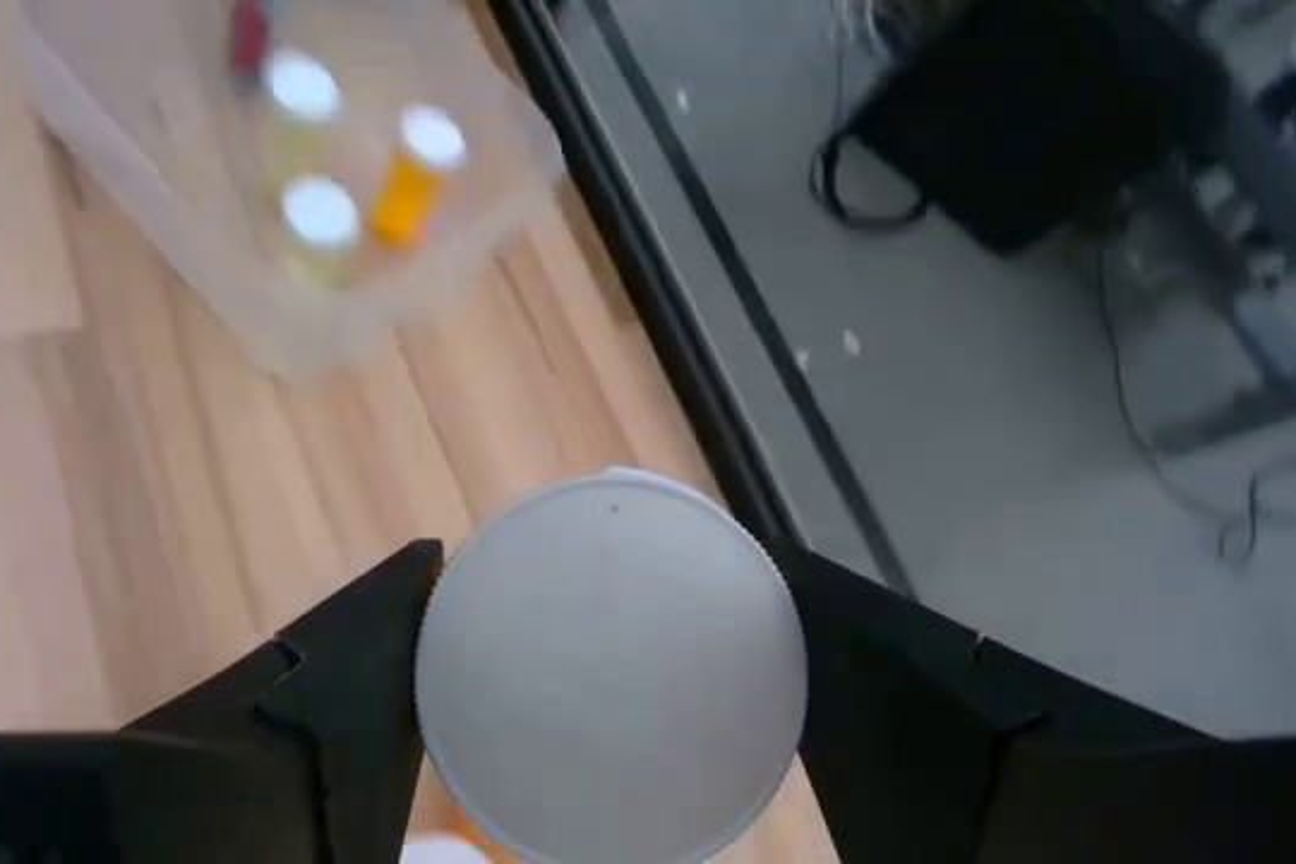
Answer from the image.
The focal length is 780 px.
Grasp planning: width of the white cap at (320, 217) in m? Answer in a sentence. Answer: Width-wise, the white cap at (320, 217) comes in at 0.026 metres.
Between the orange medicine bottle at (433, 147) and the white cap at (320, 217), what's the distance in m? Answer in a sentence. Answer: The 3D distance between the orange medicine bottle at (433, 147) and the white cap at (320, 217) comes to 0.062 metres.
